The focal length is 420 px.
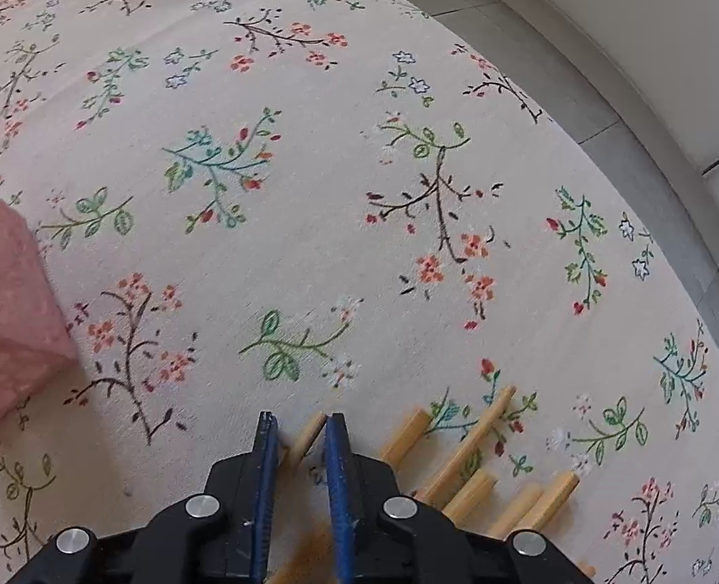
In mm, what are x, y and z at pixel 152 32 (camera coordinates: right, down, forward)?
(-97, -134, 163)

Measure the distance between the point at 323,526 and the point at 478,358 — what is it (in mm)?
74

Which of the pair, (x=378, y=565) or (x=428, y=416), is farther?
(x=428, y=416)

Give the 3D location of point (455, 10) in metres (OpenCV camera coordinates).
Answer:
(0.175, -0.470, 0.576)

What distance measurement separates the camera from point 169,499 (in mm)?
110

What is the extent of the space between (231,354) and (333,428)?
0.040 m

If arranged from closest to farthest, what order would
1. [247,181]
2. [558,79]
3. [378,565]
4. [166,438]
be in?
[378,565] < [166,438] < [247,181] < [558,79]

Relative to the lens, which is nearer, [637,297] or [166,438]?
[166,438]

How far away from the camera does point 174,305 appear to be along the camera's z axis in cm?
12.8

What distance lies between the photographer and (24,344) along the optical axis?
0.086 meters

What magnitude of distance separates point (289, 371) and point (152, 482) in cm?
5.7

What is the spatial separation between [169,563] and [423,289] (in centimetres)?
11.1

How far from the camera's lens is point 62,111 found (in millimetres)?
144

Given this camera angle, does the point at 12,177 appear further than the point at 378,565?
Yes

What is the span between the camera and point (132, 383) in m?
0.118

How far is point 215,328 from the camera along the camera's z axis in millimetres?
127

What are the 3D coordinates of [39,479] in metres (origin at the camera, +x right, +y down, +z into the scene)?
(-0.109, 0.064, 0.103)

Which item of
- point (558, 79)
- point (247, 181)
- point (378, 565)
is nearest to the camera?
point (378, 565)

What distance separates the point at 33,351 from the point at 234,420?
0.065 meters

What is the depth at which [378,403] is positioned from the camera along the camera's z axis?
12.8 cm

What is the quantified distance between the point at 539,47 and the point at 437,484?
72.3 centimetres

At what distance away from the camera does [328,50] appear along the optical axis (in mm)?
168

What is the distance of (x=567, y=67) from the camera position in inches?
22.79
